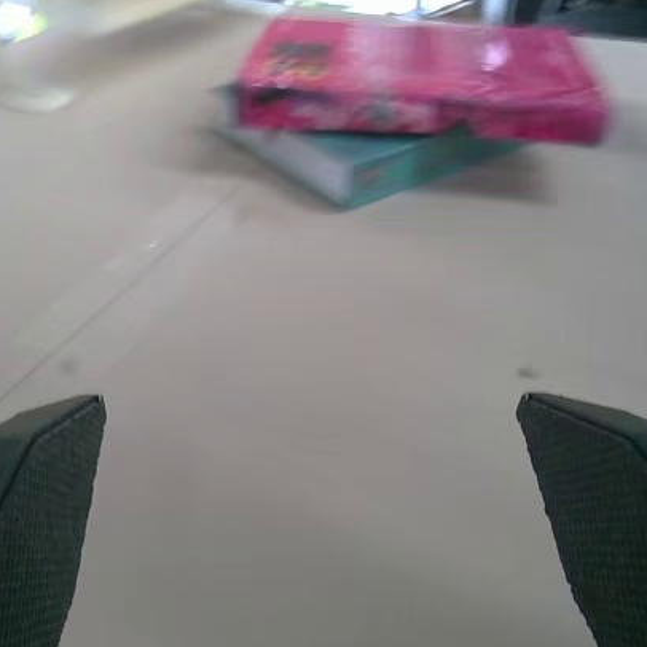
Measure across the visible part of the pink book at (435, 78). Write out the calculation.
Actual size ≈ 22.2 cm
Endpoints: (241, 70), (598, 86)
Size in pixels = √((598 − 241)² + (86 − 70)²) = 357 px
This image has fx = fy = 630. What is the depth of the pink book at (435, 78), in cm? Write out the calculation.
Distance from the camera = focal length × actual size ÷ size in pixels = 630 × 22.2 ÷ 357 = 39.2 cm
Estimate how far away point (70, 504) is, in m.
0.084
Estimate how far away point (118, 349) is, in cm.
29.6
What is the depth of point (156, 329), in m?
0.306
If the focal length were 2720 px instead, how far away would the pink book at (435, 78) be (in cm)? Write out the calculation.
Distance from the camera = focal length × actual size ÷ size in pixels = 2720 × 22.2 ÷ 357 = 169.1 cm
